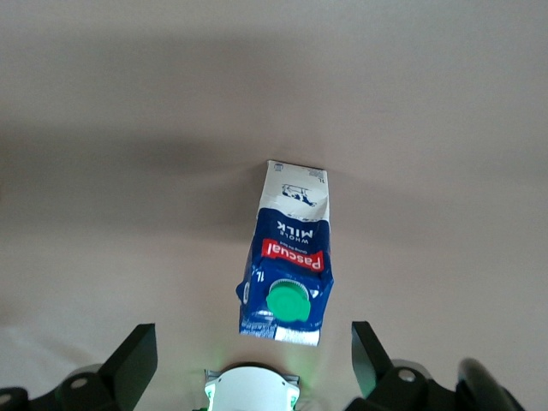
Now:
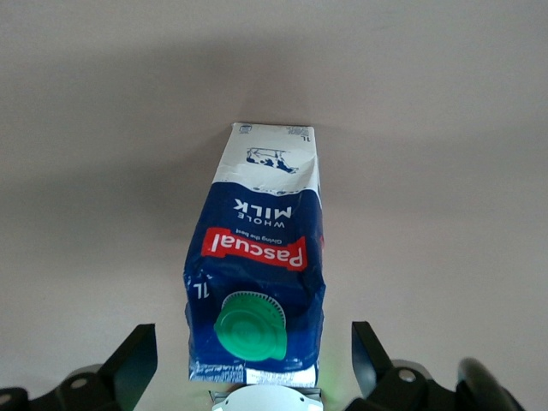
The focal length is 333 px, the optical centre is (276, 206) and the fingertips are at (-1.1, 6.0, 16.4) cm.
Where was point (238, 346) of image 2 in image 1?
[279, 311]
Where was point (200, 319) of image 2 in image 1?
[256, 293]
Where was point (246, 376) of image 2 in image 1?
[275, 333]
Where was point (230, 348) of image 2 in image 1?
[274, 311]
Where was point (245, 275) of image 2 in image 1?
[287, 270]
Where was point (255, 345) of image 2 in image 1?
[290, 311]
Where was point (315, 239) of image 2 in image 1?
[328, 253]
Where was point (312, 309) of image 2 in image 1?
[324, 294]
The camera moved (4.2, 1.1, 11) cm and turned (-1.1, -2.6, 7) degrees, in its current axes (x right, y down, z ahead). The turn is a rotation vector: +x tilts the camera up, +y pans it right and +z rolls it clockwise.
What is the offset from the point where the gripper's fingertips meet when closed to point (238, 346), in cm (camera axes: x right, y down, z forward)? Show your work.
Same point in image 1: (279, 311)
Lens distortion: small
Without the rotation = (279, 311) rotated by (1.1, 2.6, -7) degrees = (306, 302)
Parallax in x = 306 - 238 = 68 px
Pixels from centre = 306 - 276 = 30 px
Depth = (focal length * move right - pixels from centre * move ahead) / parallax = (333 * 4.2 - 30 * 11) / 68 = (1398.6 - 330) / 68 = 1068.6 / 68 = 15.7 cm
Right of the camera = (x - centre x) * depth / focal length = (238 - 276) * 15.7 / 333 = -1.8 cm
Down from the camera = (y - centre y) * depth / focal length = (346 - 206) * 15.7 / 333 = 6.6 cm
From the fingertips = (right, down, depth) - fingertips = (-1.8, 6.6, 15.7) - (-1.1, 6.0, 16.4) = (-0.7, 0.6, -0.7) cm
Would the fingertips close on that exact spot? yes
